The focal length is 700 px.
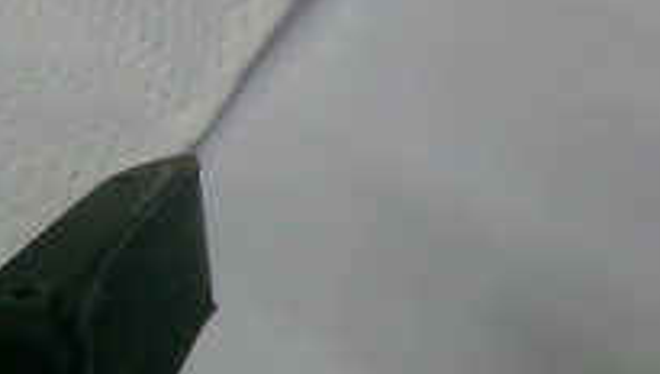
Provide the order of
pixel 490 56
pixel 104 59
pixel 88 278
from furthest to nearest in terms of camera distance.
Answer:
pixel 104 59, pixel 490 56, pixel 88 278

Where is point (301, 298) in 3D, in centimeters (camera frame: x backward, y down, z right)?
(-15.7, 2.4, -0.6)

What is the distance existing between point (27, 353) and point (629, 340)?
0.362 feet

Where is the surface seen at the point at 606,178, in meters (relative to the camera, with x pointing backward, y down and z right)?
(-0.153, -0.002, 0.064)

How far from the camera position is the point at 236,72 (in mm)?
190

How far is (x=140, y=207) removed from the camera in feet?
0.274

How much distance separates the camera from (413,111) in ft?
0.574

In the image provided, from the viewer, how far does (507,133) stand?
0.165 meters

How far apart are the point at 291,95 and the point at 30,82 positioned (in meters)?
0.075

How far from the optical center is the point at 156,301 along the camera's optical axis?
3.30 inches

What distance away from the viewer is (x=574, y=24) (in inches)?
6.96

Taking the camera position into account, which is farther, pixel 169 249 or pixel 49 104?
pixel 49 104

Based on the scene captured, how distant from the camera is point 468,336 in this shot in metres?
0.144

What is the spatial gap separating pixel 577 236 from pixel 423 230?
3.5 centimetres

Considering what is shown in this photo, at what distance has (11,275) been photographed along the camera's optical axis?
73 mm

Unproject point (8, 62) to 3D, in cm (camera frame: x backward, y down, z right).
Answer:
(-21.4, -3.5, -9.0)

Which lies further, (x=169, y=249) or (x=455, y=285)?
(x=455, y=285)

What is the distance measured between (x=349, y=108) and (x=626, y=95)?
69mm

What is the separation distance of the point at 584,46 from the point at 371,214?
7.1 cm

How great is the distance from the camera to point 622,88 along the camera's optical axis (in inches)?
6.45

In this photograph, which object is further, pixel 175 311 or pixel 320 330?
pixel 320 330

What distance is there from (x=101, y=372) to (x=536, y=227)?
0.343ft

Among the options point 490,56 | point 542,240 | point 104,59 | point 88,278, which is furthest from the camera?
point 104,59
